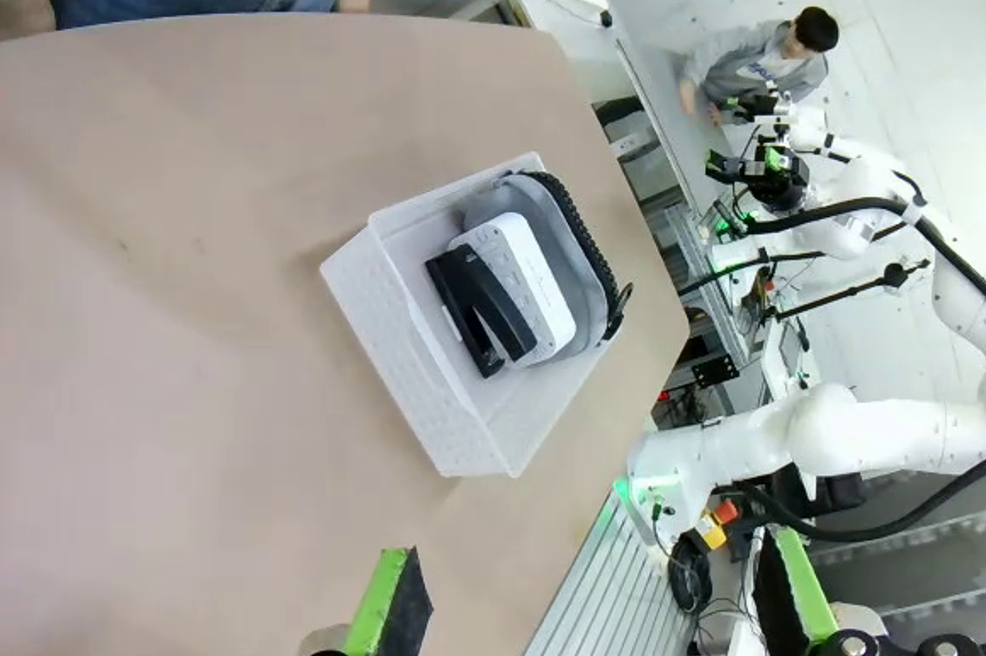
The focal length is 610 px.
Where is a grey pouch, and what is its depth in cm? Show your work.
Location: (534, 196)
Endpoints: (498, 181), (602, 340)
Span in the image = sqrt((602 - 498)^2 + (340 - 181)^2) = 190 px
True span ≈ 18.2 cm
Depth = focal length * true span / span in the image = 610 * 18.2 / 190 = 58.4 cm
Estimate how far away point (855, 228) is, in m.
0.892
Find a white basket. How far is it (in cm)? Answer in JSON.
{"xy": [478, 425], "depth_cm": 42.9}
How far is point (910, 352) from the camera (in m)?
3.383
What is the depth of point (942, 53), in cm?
248.7
